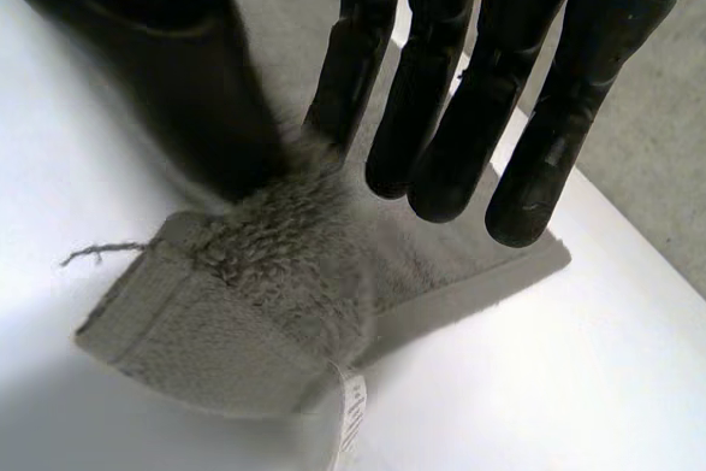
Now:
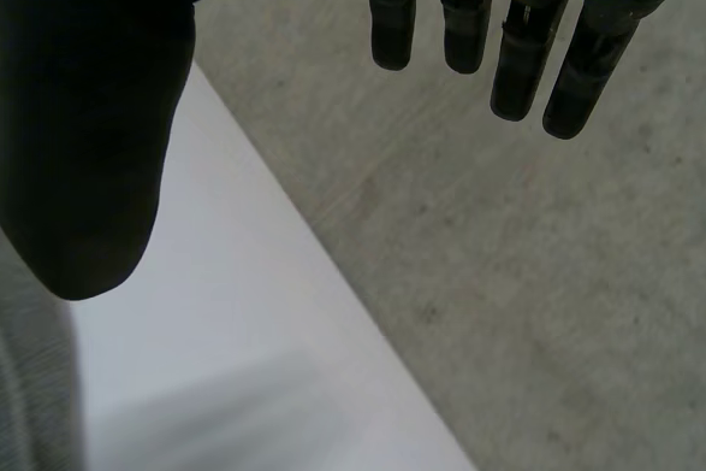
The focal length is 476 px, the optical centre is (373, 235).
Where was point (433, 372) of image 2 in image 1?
[603, 162]
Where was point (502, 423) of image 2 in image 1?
[684, 200]
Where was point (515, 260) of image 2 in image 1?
[702, 20]
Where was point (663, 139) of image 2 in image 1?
out of view
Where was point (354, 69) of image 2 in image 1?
out of view
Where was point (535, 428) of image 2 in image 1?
out of view
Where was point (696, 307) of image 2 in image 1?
out of view
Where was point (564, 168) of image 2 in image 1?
out of view
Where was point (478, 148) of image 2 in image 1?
out of view
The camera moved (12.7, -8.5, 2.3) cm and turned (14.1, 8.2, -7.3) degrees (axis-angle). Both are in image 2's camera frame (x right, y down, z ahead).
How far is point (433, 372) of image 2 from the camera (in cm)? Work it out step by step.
In image 1: (603, 162)
Lens distortion: small
Without the rotation = (603, 162) rotated by (-14.1, -8.2, 7.3) degrees = (523, 304)
Shift in x = 523 - 433 = 90 px
Pixels from centre = 523 - 373 = 150 px
Depth = (focal length · move right - pixels from centre · move ahead) / shift = (476 · 12.7 - 150 · 2.3) / 90 = (6045.2 - 345) / 90 = 5700.2 / 90 = 63.3 cm
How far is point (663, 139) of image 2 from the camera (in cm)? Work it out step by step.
In image 1: out of view, so can't triangulate
Depth ≈ 50.8 cm
